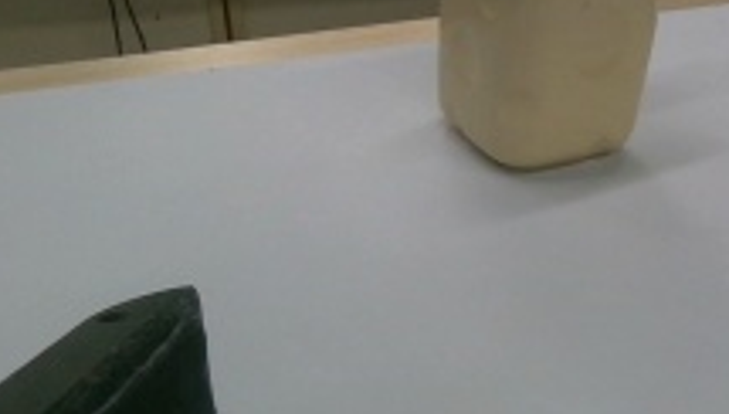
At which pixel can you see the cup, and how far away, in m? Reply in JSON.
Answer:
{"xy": [547, 18], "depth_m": 0.294}

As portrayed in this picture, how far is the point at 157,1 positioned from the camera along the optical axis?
146.1cm

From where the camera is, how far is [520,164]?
0.332 meters

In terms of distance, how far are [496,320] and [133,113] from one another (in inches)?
9.08

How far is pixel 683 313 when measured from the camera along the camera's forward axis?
25.1 centimetres

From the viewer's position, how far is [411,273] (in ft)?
0.911

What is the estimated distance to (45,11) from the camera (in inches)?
54.60

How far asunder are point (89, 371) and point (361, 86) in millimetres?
363

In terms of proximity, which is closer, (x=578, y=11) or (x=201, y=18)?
(x=578, y=11)

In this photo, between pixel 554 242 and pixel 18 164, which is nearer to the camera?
pixel 554 242

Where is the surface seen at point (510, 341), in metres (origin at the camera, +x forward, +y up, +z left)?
(0.243, -0.045, -0.050)

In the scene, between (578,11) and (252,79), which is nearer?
(578,11)

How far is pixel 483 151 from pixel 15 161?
21.1 centimetres

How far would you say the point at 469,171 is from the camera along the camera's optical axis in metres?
0.344

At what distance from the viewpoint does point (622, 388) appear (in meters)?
0.221

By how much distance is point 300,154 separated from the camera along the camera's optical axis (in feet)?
1.177

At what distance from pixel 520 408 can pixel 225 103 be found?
0.824ft

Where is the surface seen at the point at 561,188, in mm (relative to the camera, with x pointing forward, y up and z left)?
(329, 9, -90)
